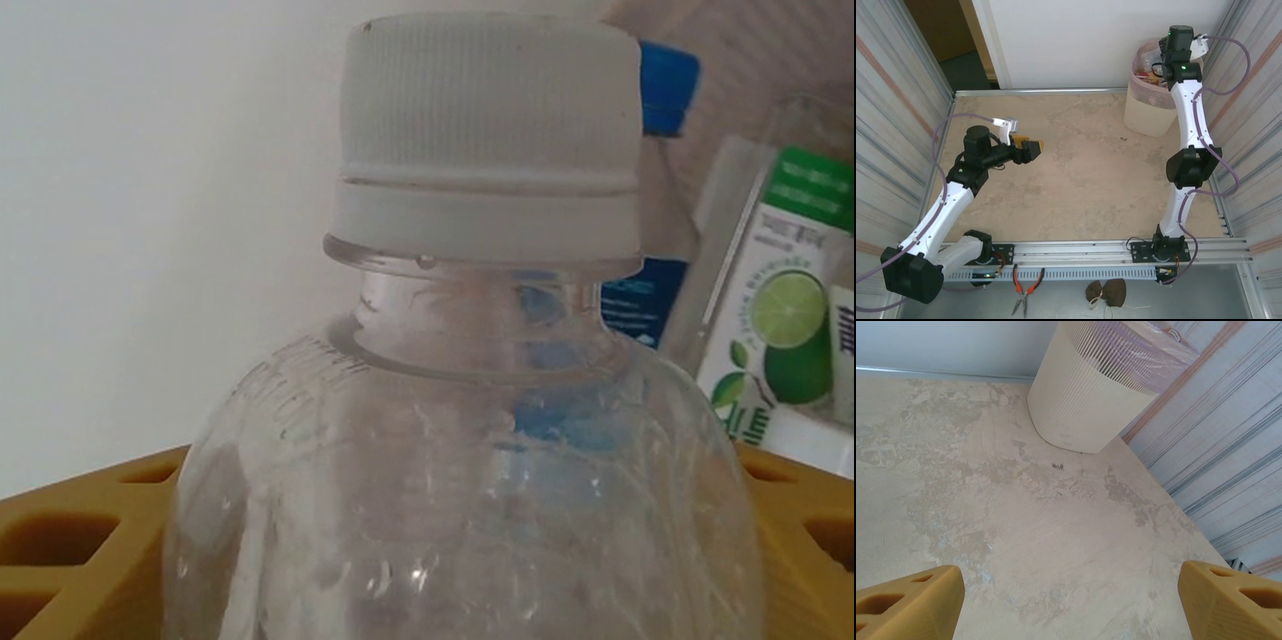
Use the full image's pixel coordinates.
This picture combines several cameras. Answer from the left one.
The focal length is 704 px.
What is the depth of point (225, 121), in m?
0.316
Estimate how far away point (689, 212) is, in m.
0.204
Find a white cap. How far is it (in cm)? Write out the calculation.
Location: (486, 140)
Opposite edges: (481, 263), (502, 13)
Apparent span = √((502 − 481)² + (263 − 13)²) = 251 px
Real span ≈ 2.3 cm
Depth = focal length × real span / apparent span = 704 × 2.3 / 251 = 6.5 cm
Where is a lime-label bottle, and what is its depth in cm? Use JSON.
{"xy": [771, 316], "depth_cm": 20.0}
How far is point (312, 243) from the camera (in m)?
0.357
